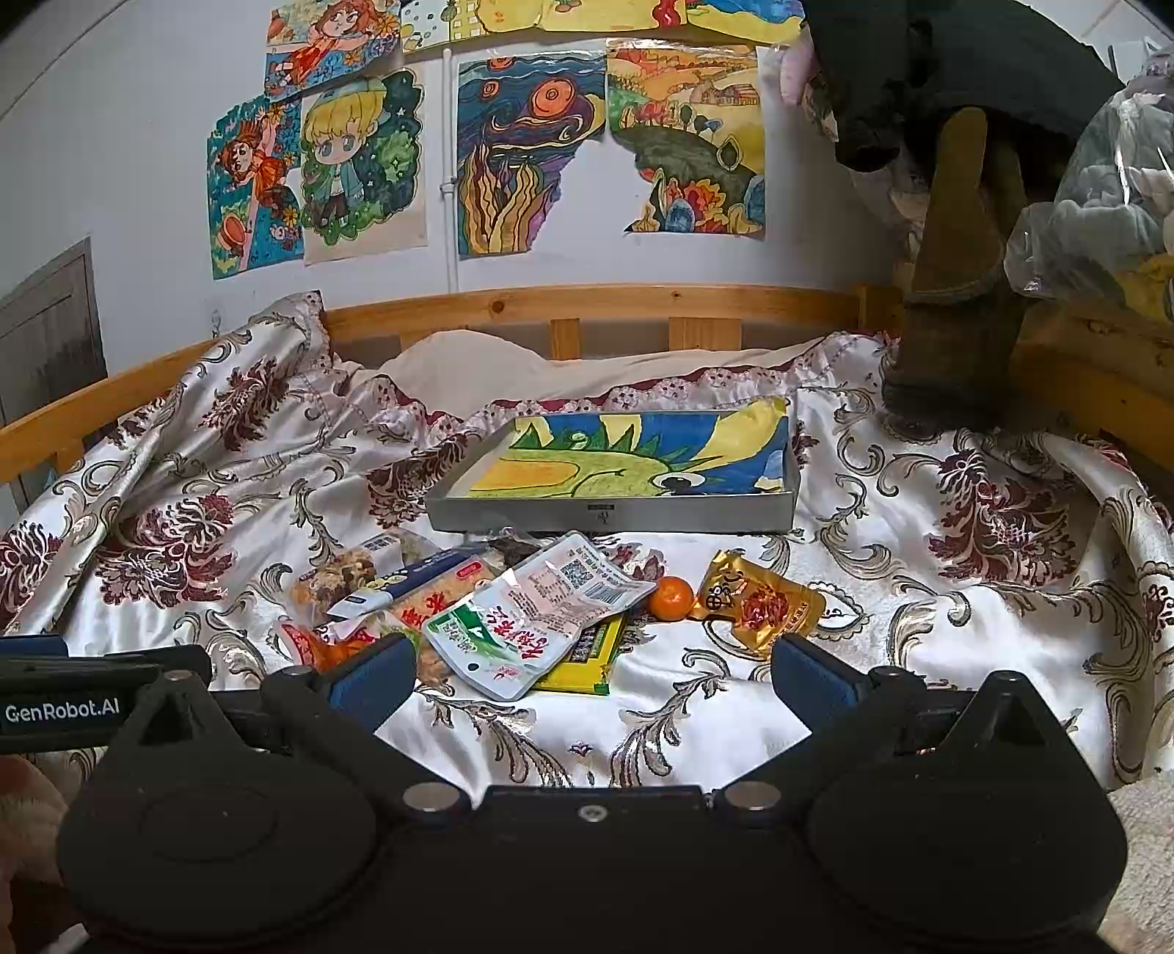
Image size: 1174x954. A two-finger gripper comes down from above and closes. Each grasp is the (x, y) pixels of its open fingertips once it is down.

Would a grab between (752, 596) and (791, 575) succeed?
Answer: Yes

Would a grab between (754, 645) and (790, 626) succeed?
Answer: No

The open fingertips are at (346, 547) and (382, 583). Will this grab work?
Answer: Yes

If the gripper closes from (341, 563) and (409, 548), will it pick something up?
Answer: No

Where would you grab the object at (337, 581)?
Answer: [[335, 552], [384, 582]]

